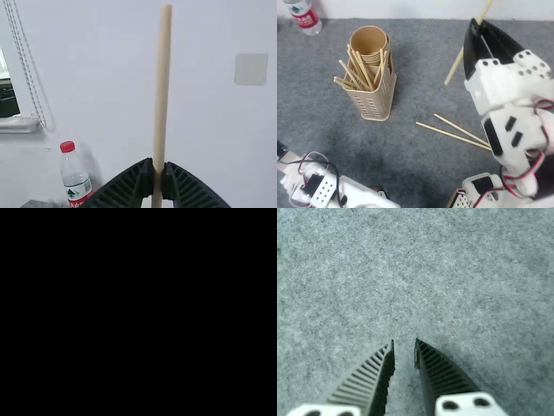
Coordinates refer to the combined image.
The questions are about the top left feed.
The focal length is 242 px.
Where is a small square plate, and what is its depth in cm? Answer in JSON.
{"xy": [251, 69], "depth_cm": 42.7}
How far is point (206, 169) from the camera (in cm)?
52.6
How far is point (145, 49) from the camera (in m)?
0.469
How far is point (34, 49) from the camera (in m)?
0.542
